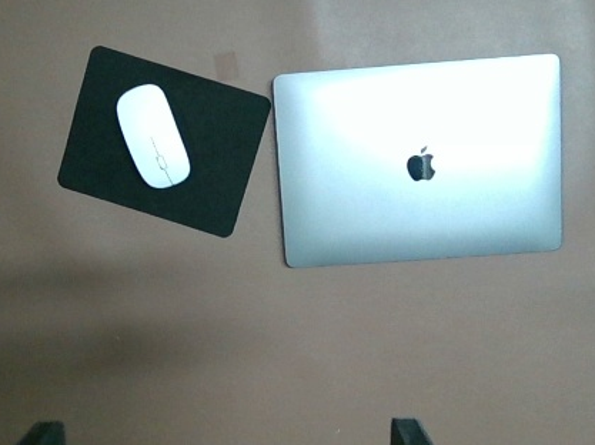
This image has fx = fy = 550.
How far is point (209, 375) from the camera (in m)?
0.648
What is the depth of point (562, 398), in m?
0.629
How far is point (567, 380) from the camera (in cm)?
62.6
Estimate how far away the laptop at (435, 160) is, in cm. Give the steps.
True span ≈ 30.1 cm
Edge pixels: (280, 172), (560, 151)
Span in pixels = √((560 − 280)² + (172 − 151)²) = 281 px
Depth = focal length × true span ÷ span in pixels = 550 × 30.1 ÷ 281 = 58.9 cm
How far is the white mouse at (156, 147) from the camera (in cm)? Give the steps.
True span ≈ 11.0 cm
Edge pixels: (134, 89), (170, 185)
Span in pixels = √((170 − 134)² + (185 − 89)²) = 103 px
Depth = focal length × true span ÷ span in pixels = 550 × 11.0 ÷ 103 = 58.7 cm
